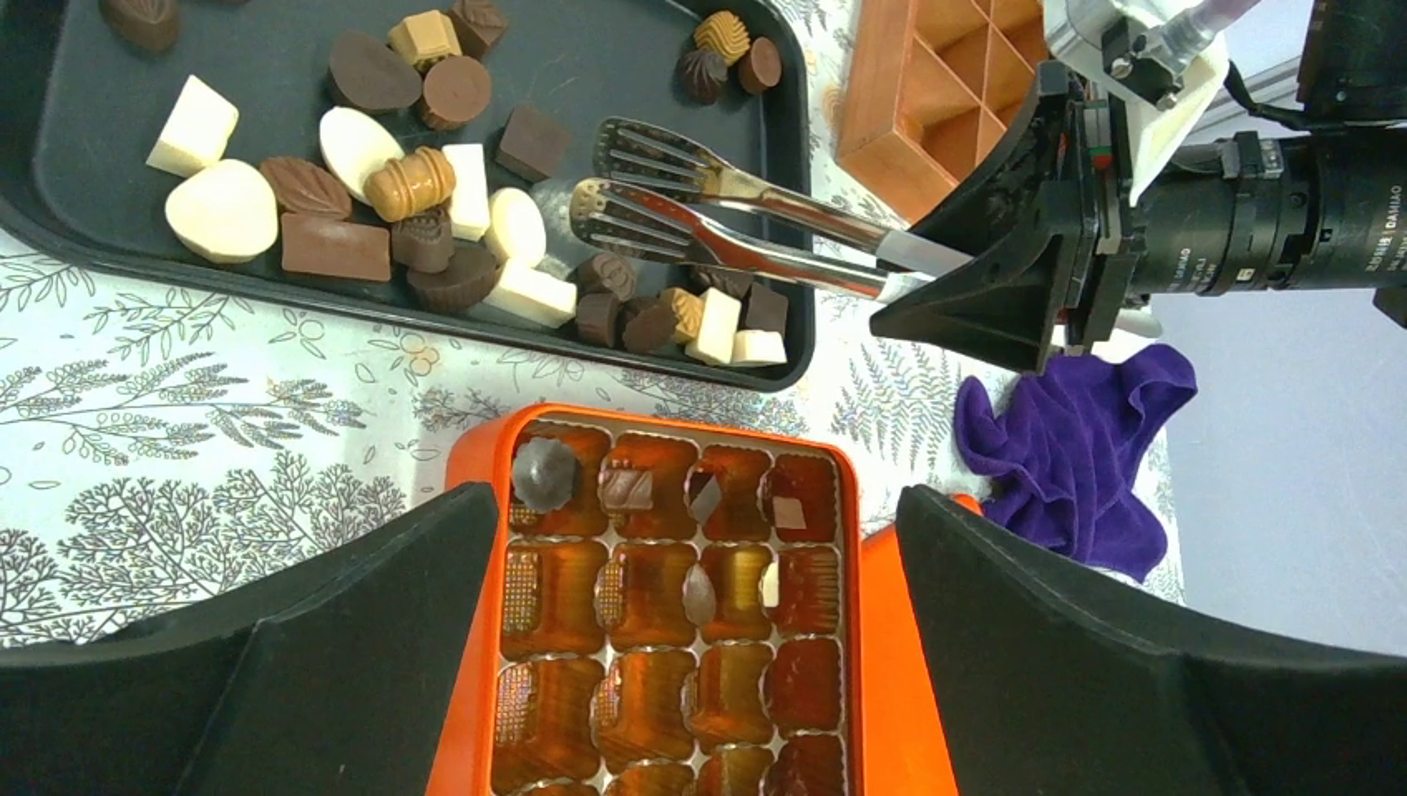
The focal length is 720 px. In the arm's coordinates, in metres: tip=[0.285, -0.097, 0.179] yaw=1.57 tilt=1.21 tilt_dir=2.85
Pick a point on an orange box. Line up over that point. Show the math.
Orange box: pixel (481, 456)
Spot straight below the gripper: (438, 535)
Gap right in the picture: about 0.000 m
Gap up in the picture: about 0.026 m
Picture right, in the arm's axes = (cos(yaw), sin(yaw)) = (cos(1.57), sin(1.57)) = (0.001, 1.000)
Picture up, in the arm's axes = (-sin(yaw), cos(yaw)) = (-1.000, 0.001)
Move = gap right * picture right + gap up * picture up = 0.000 * (0.001, 1.000) + 0.026 * (-1.000, 0.001) = (-0.026, 0.000) m
New position = tip + move = (0.285, -0.097) + (-0.026, 0.000) = (0.259, -0.097) m
Distance to move = sqrt((-0.026)^2 + 0.000^2) = 0.026 m
Lined up before the move (within 0.02 m)? 0.026 >= 0.02, so no
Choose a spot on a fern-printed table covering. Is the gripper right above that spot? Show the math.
Fern-printed table covering: pixel (231, 427)
Spot straight below the gripper: (438, 535)
Gap right in the picture: about -0.075 m
Gap up in the picture: about 0.034 m
Picture right, in the arm's axes = (cos(yaw), sin(yaw)) = (cos(1.57), sin(1.57)) = (0.001, 1.000)
Picture up, in the arm's axes = (-sin(yaw), cos(yaw)) = (-1.000, 0.001)
Move = gap right * picture right + gap up * picture up = -0.075 * (0.001, 1.000) + 0.034 * (-1.000, 0.001) = (-0.034, -0.075) m
New position = tip + move = (0.285, -0.097) + (-0.034, -0.075) = (0.251, -0.172) m
Distance to move = sqrt((-0.034)^2 + (-0.075)^2) = 0.082 m
Lined up (within 0.02 m)? 0.082 >= 0.02, so no
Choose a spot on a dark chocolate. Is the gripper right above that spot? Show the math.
Dark chocolate: pixel (374, 78)
Spot straight below the gripper: (438, 535)
Gap right in the picture: about -0.048 m
Gap up in the picture: about 0.174 m
Picture right, in the arm's axes = (cos(yaw), sin(yaw)) = (cos(1.57), sin(1.57)) = (0.001, 1.000)
Picture up, in the arm's axes = (-sin(yaw), cos(yaw)) = (-1.000, 0.001)
Move = gap right * picture right + gap up * picture up = -0.048 * (0.001, 1.000) + 0.174 * (-1.000, 0.001) = (-0.174, -0.048) m
New position = tip + move = (0.285, -0.097) + (-0.174, -0.048) = (0.111, -0.145) m
Distance to move = sqrt((-0.174)^2 + (-0.048)^2) = 0.180 m
Lined up (within 0.02 m)? 0.180 >= 0.02, so no
